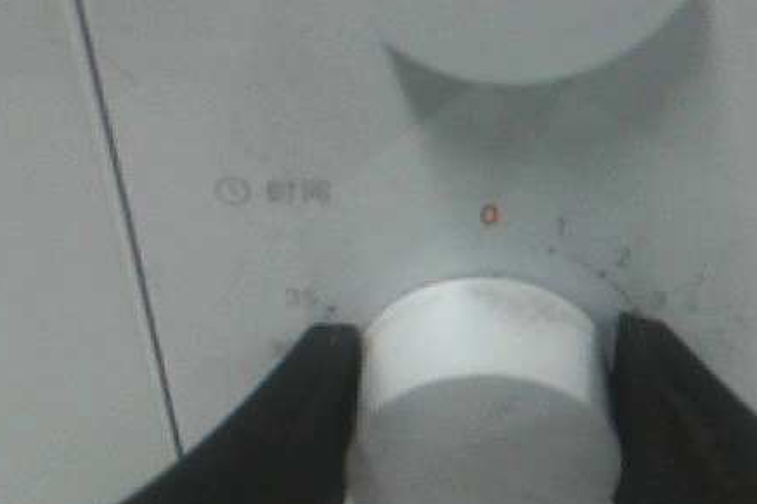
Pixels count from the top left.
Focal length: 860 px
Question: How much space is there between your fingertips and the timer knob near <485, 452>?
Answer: Measured from the fingertips, the timer knob near <485, 452> is 0.5 in away.

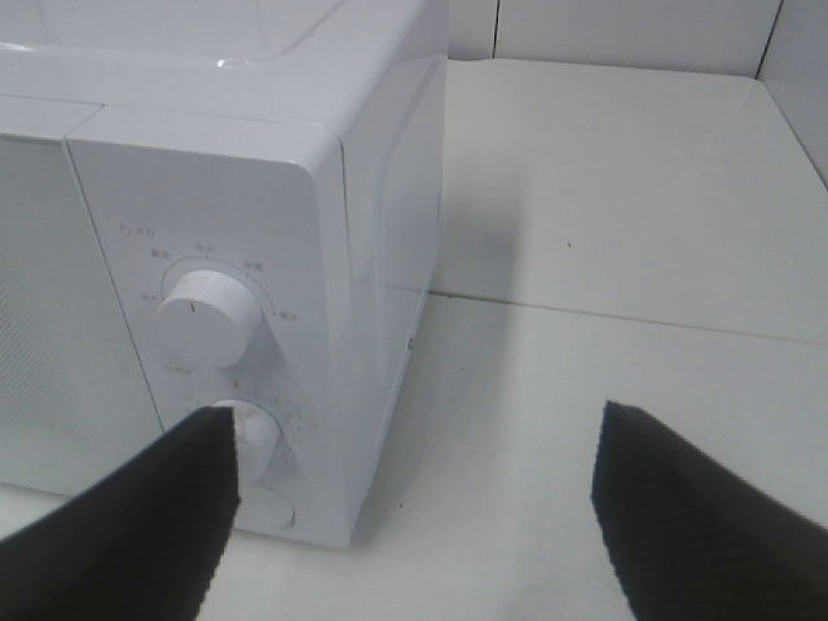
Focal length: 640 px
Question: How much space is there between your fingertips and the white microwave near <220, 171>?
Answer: Measured from the fingertips, the white microwave near <220, 171> is 5.8 in away.

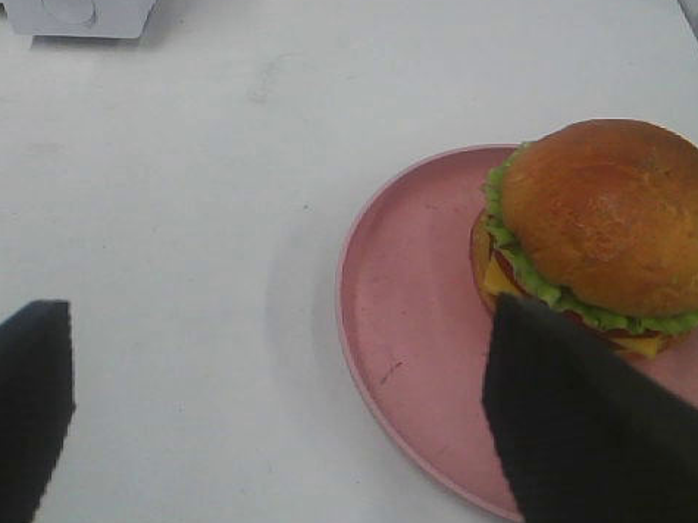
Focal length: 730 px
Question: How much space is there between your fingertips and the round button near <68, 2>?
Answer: Measured from the fingertips, the round button near <68, 2> is 16.9 in away.

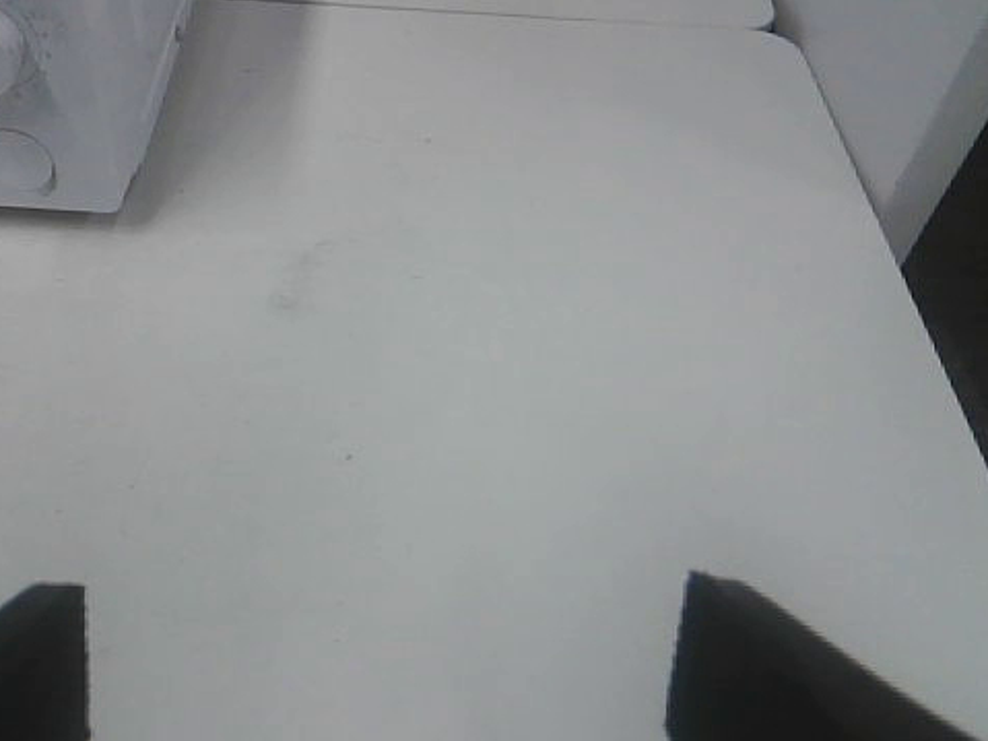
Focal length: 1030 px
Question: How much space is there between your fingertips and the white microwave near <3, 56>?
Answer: Measured from the fingertips, the white microwave near <3, 56> is 15.3 in away.

